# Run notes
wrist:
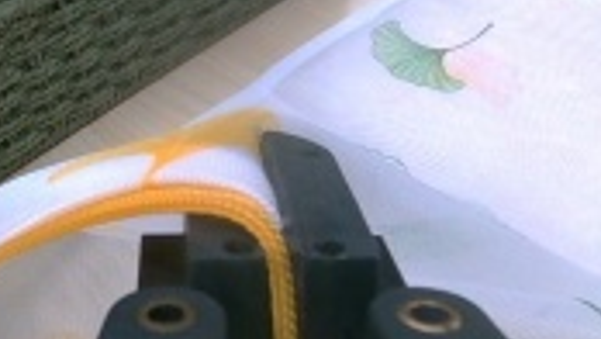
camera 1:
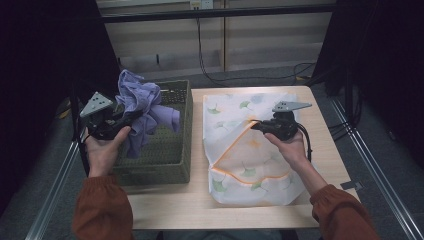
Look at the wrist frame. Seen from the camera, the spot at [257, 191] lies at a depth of 3.9 inches.
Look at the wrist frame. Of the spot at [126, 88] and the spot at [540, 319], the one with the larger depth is the spot at [126, 88].
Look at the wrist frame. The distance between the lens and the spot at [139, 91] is 14.1 inches.
